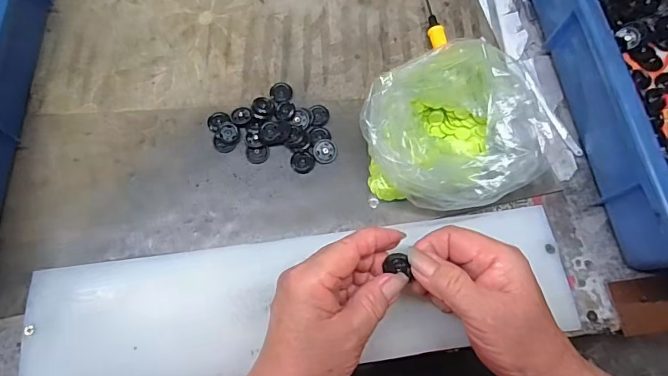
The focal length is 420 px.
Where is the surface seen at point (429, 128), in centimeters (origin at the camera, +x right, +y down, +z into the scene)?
(8.2, -5.3, 37.5)

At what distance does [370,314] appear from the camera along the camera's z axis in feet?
0.85

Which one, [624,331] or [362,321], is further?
[624,331]

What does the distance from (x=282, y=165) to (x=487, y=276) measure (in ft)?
0.59

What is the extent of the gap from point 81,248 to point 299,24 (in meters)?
0.28

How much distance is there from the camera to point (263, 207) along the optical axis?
1.147 ft

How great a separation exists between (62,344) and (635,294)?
0.42 m

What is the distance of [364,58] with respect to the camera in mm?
395

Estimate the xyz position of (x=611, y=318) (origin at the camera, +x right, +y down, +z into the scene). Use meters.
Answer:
(0.204, 0.095, 0.345)

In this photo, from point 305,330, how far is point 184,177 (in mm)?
180

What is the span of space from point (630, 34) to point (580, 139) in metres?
0.11

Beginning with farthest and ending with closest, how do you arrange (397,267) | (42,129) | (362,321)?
1. (42,129)
2. (397,267)
3. (362,321)

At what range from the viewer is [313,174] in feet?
1.19

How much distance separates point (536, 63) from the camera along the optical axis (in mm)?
407

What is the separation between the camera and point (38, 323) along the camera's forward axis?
11.84 inches

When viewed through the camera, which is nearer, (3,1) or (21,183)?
(3,1)

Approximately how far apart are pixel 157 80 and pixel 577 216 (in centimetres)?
38.1

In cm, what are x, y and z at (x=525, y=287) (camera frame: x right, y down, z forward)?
(10.7, 5.5, 25.7)

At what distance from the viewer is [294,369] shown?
23.5cm

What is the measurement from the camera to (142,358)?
0.990 feet

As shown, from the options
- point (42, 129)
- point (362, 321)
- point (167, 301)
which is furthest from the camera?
point (42, 129)

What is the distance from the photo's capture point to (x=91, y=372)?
0.29 meters
